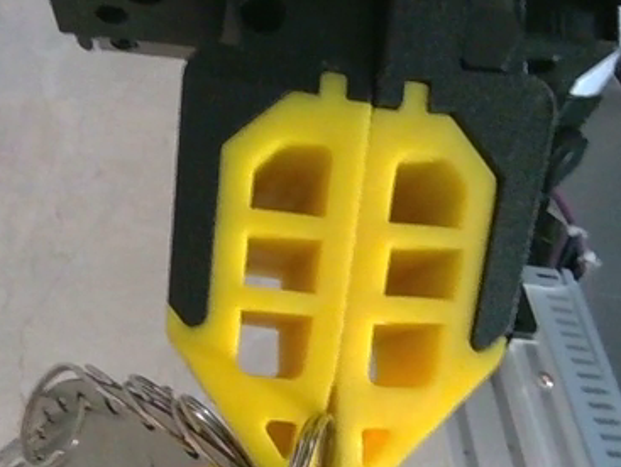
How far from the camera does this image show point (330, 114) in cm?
9.1

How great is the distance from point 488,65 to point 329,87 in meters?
0.022

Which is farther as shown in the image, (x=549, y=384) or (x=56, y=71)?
(x=56, y=71)

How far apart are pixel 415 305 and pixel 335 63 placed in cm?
3.6

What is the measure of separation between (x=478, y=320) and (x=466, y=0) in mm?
45

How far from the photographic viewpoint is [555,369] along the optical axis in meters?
0.443

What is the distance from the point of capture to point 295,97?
0.091m

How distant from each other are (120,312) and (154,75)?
25.5cm

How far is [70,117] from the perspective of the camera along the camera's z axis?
50.3 centimetres

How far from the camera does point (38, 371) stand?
35.0 cm

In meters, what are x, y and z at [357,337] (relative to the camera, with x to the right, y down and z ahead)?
(0.007, 0.015, 0.096)

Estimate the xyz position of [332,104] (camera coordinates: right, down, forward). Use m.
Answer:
(0.003, -0.018, 0.091)

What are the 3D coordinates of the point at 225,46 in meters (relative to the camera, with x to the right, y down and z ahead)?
(-0.011, -0.025, 0.089)

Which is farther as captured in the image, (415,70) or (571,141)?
(571,141)

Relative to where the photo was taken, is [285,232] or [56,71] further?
[56,71]

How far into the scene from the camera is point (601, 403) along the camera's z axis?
43.3 centimetres

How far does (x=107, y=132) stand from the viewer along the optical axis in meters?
0.500

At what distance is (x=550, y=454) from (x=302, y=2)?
37.2 cm

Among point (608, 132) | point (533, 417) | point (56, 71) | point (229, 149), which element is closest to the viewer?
point (229, 149)

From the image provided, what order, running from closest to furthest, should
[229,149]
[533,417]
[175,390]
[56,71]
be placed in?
[229,149] < [175,390] < [533,417] < [56,71]

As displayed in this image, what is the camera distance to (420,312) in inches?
3.86

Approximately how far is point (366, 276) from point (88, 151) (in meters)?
0.427

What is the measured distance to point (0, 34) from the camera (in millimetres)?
556
